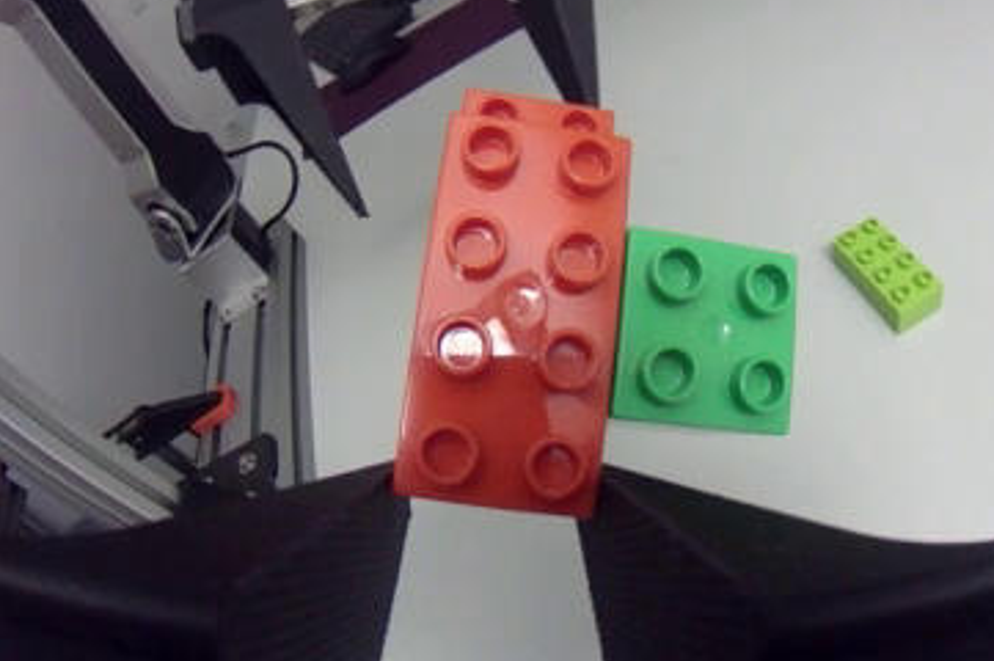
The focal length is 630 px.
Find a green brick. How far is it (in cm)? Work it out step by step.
Pixel: (714, 329)
Edges: (699, 429), (716, 239)
Size in the image = sqrt((716 - 699)^2 + (429 - 239)^2) = 191 px
Physical size: about 3.1 cm
Depth = focal length * physical size / size in the image = 630 * 3.1 / 191 = 10.2 cm
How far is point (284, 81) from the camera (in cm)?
17.4
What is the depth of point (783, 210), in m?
0.360
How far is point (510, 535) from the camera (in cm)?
30.5
